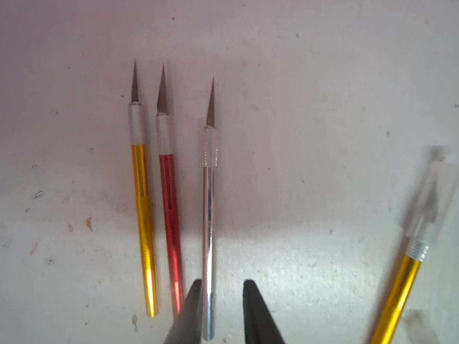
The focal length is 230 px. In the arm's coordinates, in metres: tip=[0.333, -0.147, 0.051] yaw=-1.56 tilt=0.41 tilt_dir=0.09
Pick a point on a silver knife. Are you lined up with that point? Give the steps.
Silver knife: pixel (208, 232)
Going straight down, the gripper lands at: (224, 252)
Gap right in the image: about -0.010 m
Gap up in the image: about 0.011 m
Image right, in the arm's axes = (cos(yaw), sin(yaw)) = (cos(-1.56), sin(-1.56)) = (0.011, -1.000)
Image up, in the arm's axes = (-sin(yaw), cos(yaw)) = (1.000, 0.011)
Move = gap right * image right + gap up * image up = -0.010 * (0.011, -1.000) + 0.011 * (1.000, 0.011) = (0.011, 0.010) m
New position = tip + move = (0.333, -0.147) + (0.011, 0.010) = (0.344, -0.137) m
Length of the move = sqrt(0.011^2 + 0.010^2) = 0.015 m
Lined up (within 0.02 m)? 0.015 < 0.02, so yes
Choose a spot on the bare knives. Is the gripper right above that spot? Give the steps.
Bare knives: pixel (170, 217)
Going straight down, the gripper lands at: (224, 252)
Gap right in the image: about -0.030 m
Gap up in the image: about 0.020 m
Image right, in the arm's axes = (cos(yaw), sin(yaw)) = (cos(-1.56), sin(-1.56)) = (0.011, -1.000)
Image up, in the arm's axes = (-sin(yaw), cos(yaw)) = (1.000, 0.011)
Move = gap right * image right + gap up * image up = -0.030 * (0.011, -1.000) + 0.020 * (1.000, 0.011) = (0.020, 0.030) m
New position = tip + move = (0.333, -0.147) + (0.020, 0.030) = (0.353, -0.117) m
Length of the move = sqrt(0.020^2 + 0.030^2) = 0.036 m
Lined up (within 0.02 m)? 0.036 >= 0.02, so no
